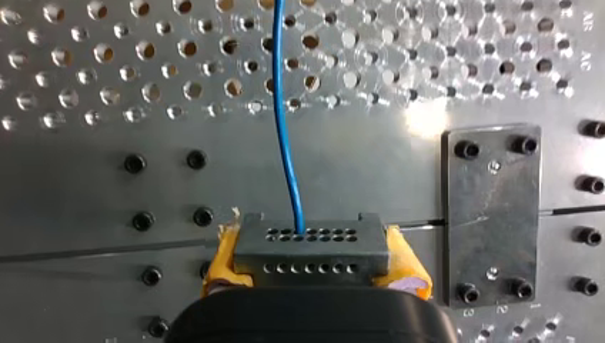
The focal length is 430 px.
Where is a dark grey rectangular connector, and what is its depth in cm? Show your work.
Position in the image: (337, 255)
Edges: (236, 250), (387, 250)
Apparent span = 387 - 236 = 151 px
Physical span: about 3.9 cm
Distance = focal length * physical span / apparent span = 430 * 3.9 / 151 = 11.1 cm
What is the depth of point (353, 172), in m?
0.23
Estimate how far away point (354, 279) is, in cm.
11.2
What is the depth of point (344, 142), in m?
0.22
